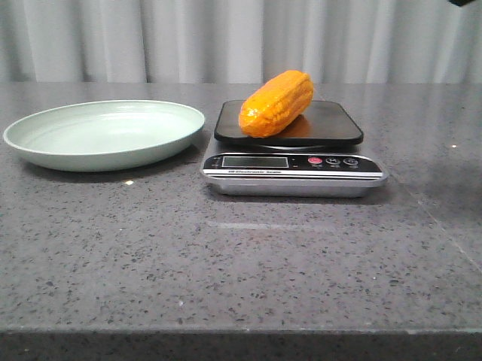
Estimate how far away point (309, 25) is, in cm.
72.6
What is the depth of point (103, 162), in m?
0.311
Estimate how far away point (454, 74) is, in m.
0.755
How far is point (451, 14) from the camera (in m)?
0.717
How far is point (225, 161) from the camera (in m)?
0.321
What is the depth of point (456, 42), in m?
0.731
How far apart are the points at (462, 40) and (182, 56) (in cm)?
55.5
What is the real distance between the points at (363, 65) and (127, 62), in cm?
49.7
